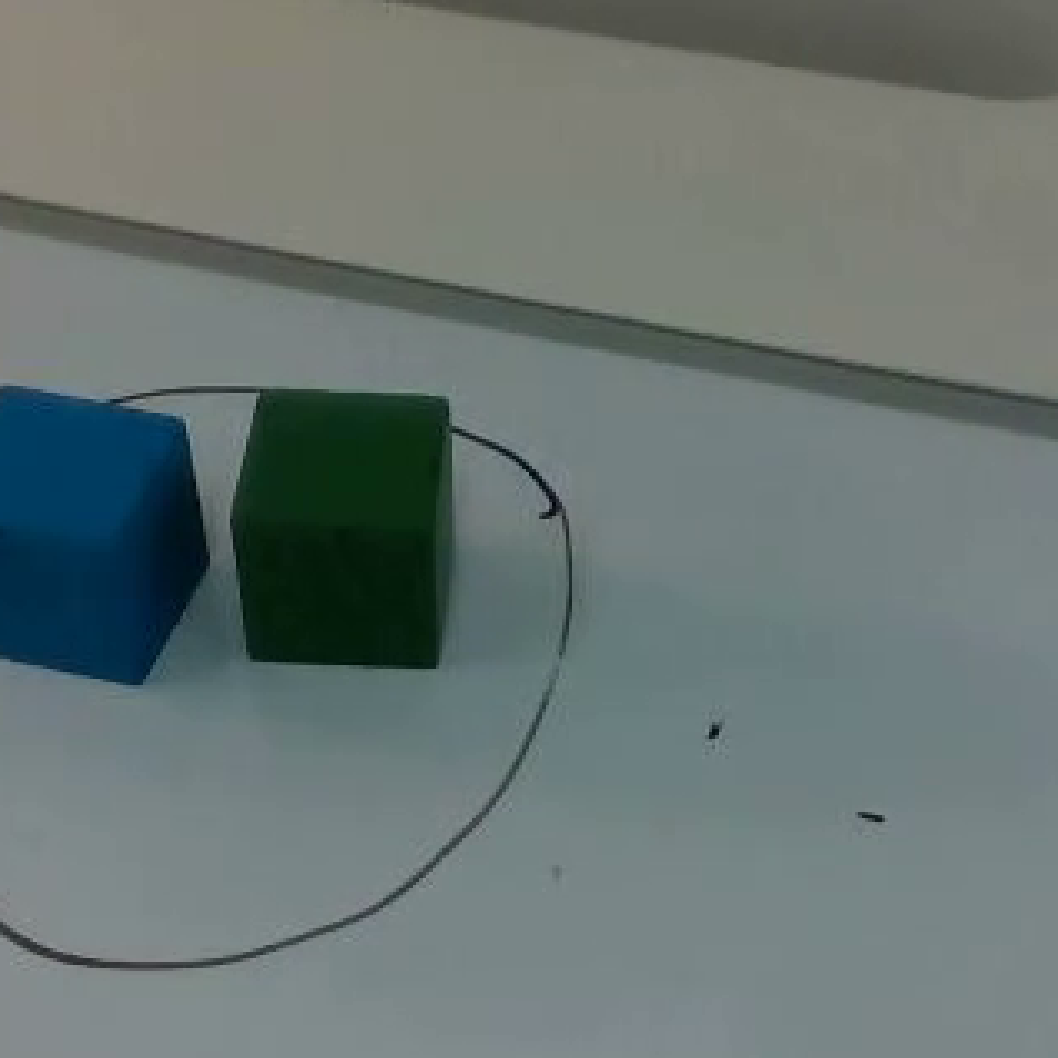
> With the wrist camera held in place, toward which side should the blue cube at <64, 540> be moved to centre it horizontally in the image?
Right
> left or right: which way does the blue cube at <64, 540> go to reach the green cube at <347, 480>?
Right
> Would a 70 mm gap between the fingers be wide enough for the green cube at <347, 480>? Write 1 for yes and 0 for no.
1
